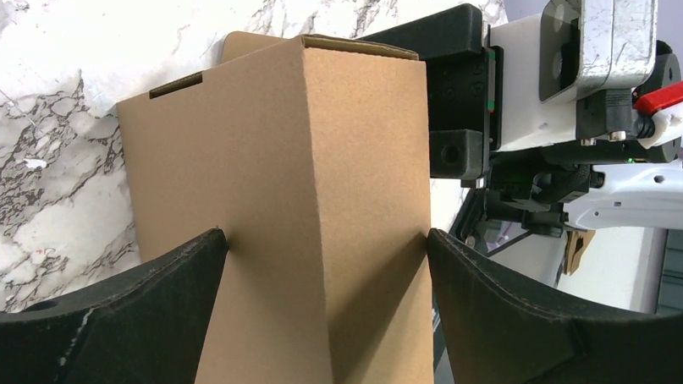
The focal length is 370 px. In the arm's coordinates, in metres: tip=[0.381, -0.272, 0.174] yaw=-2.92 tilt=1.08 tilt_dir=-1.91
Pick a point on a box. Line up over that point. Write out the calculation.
Box: pixel (275, 144)
Where the gripper would land: (325, 236)
Error right in the picture: about -0.030 m
Error up in the picture: about 0.034 m
Picture right, in the arm's axes = (cos(yaw), sin(yaw)) = (cos(-2.92), sin(-2.92)) = (-0.976, -0.220)
Picture up, in the arm's axes = (-sin(yaw), cos(yaw)) = (0.220, -0.976)
Move = error right * picture right + error up * picture up = -0.030 * (-0.976, -0.220) + 0.034 * (0.220, -0.976) = (0.037, -0.027) m
New position = tip + move = (0.381, -0.272) + (0.037, -0.027) = (0.418, -0.299) m
Distance to move = sqrt(0.037^2 + (-0.027)^2) = 0.046 m
Lined up before moving (within 0.02 m)? 0.046 >= 0.02, so no
